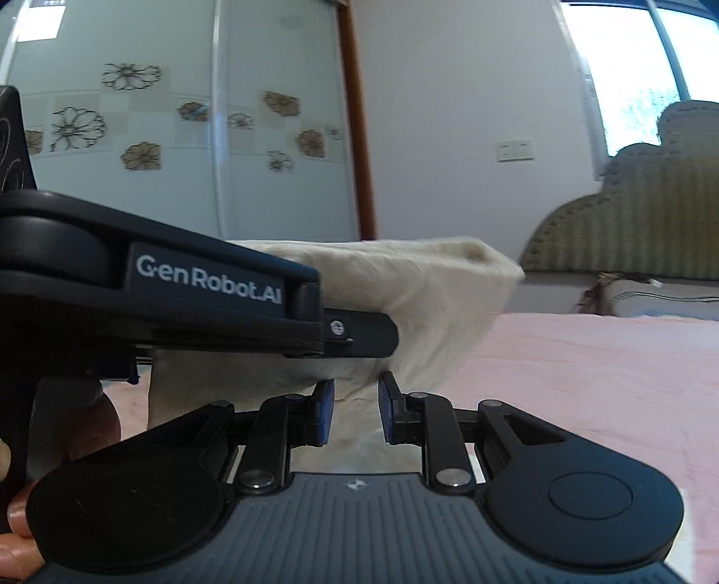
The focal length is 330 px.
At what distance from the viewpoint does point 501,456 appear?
67 millimetres

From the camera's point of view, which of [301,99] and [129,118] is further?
[301,99]

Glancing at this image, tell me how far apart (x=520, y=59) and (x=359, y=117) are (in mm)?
907

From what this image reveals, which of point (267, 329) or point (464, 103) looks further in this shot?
point (464, 103)

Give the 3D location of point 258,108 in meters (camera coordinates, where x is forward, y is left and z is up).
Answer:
(1.145, 0.405, 0.783)

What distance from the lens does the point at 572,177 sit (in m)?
1.131

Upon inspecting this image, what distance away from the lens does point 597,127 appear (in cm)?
100.9

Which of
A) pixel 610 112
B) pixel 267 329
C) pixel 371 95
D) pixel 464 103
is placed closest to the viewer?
pixel 267 329

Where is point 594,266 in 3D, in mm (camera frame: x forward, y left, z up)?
(1124, -956, 152)

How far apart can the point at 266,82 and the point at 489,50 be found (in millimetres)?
1031

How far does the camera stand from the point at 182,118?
0.890 meters

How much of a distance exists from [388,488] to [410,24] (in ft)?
6.578

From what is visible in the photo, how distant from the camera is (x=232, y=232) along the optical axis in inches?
43.64

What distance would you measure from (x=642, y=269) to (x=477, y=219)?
78.6cm

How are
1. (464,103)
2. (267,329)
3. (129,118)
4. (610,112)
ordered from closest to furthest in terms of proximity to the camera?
(267,329), (129,118), (610,112), (464,103)

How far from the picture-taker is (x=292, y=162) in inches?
52.36

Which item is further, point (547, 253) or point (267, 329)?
point (547, 253)

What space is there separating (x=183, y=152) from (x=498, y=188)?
1.258 m

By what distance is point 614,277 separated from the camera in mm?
1035

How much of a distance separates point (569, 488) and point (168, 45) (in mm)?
1379

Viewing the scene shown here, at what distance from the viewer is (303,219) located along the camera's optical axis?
1404 millimetres

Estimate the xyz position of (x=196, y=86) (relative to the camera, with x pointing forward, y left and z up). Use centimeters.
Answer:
(90.4, 57.3, 76.7)

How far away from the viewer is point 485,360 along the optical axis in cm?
49.7
